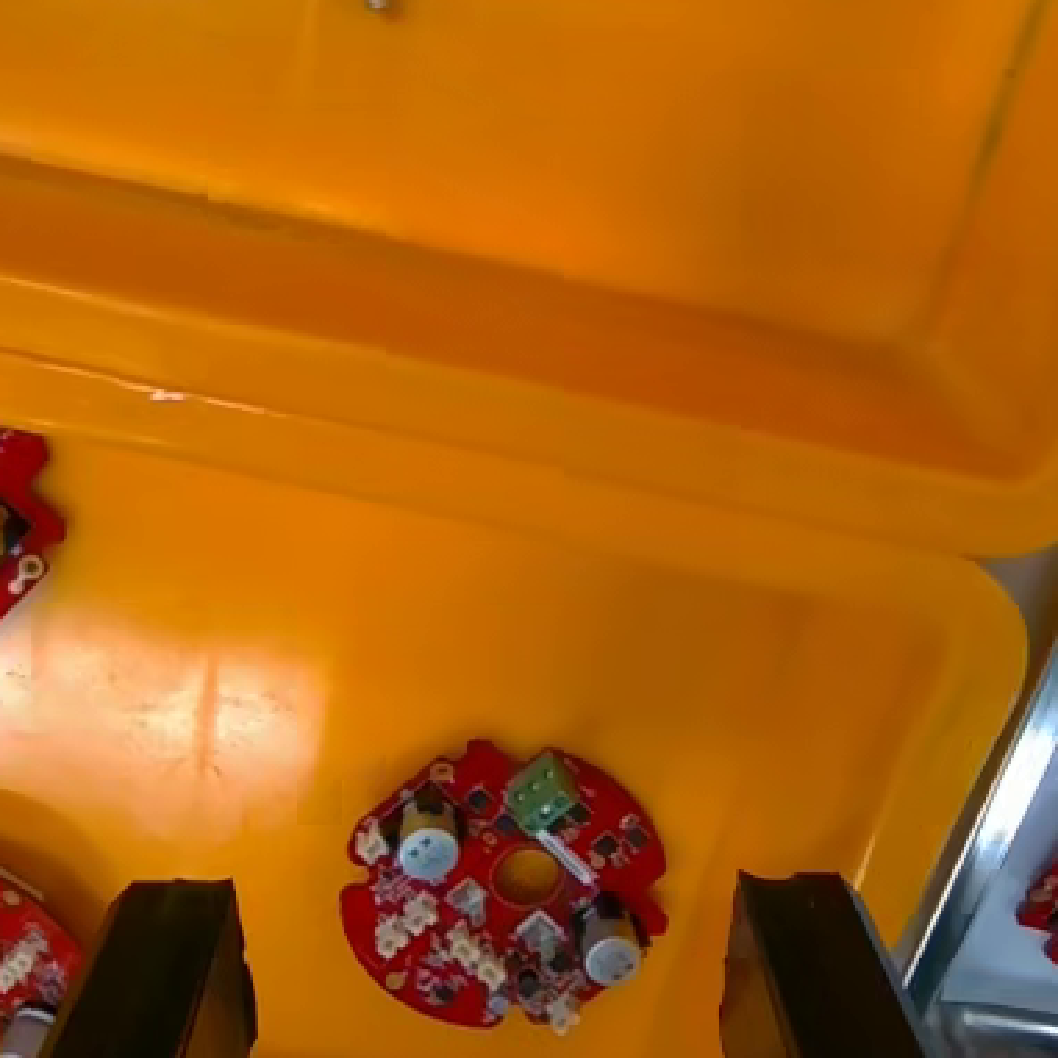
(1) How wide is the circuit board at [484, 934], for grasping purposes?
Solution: 0.091 m wide.
